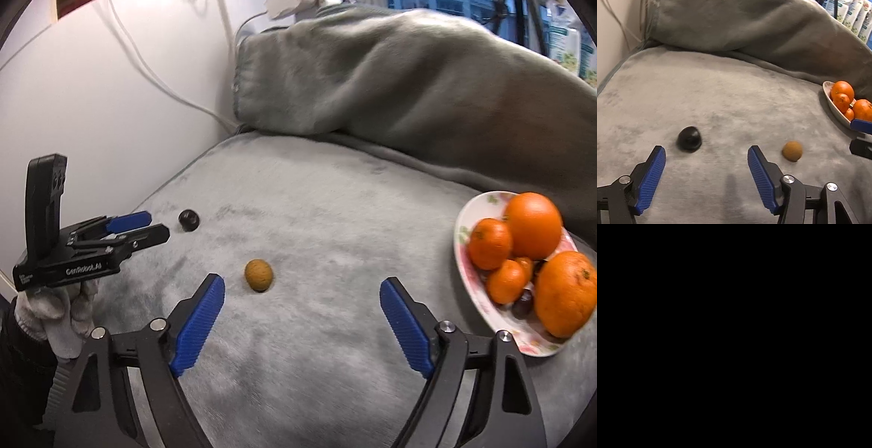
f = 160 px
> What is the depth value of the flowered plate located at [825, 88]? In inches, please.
about 13.9 inches
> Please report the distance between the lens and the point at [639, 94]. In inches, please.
about 7.5 inches
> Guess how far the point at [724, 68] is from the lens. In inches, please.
about 12.0 inches
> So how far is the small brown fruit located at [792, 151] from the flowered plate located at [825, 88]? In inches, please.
about 10.0 inches
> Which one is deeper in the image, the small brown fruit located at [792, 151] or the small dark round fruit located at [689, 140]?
the small brown fruit
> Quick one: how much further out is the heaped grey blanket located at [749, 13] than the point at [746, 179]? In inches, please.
about 4.9 inches
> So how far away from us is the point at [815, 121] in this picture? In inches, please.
about 10.9 inches
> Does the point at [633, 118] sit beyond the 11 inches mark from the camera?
no
